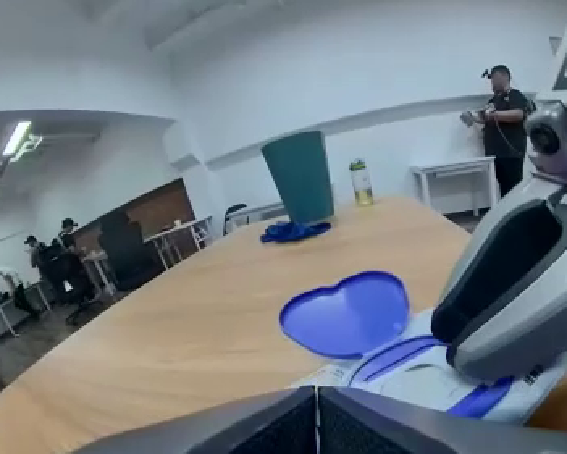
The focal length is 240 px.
<question>How do pixel x=424, y=63 and pixel x=186, y=322 compare, which is closer to the camera?</question>
<answer>pixel x=186, y=322</answer>
<question>depth of pixel x=231, y=134</question>
<answer>315 cm</answer>
<question>How far does the camera sit from pixel x=522, y=296?</question>
<answer>7 cm</answer>
<question>How far are pixel x=110, y=223 and pixel x=186, y=322 from each other?</question>
<answer>290 cm</answer>
<question>Please tell me the depth of pixel x=147, y=264 as seen from the camera.</question>
<answer>270 cm</answer>
<question>What depth would a depth sensor at the camera report for pixel x=110, y=223?</question>
<answer>257 cm</answer>
<question>What depth does the camera see pixel x=320, y=212 at?</question>
<answer>81 cm</answer>
